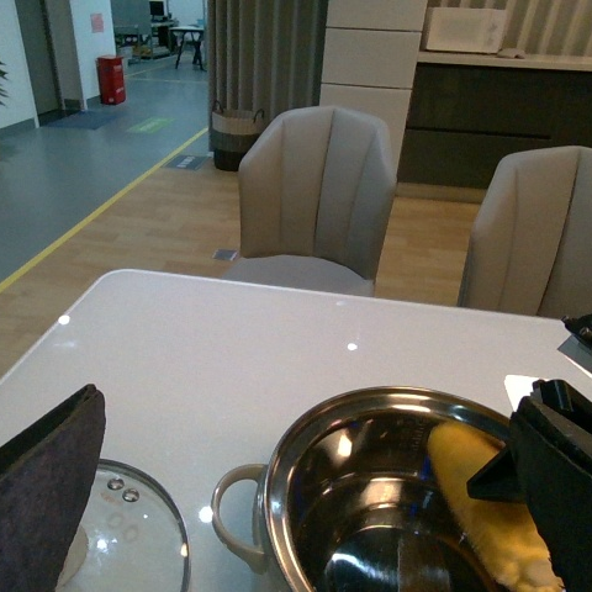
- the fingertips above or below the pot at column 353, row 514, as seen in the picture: above
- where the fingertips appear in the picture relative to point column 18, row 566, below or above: above
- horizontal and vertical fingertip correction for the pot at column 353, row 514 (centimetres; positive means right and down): (+7, +29)
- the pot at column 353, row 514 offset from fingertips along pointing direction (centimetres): 19
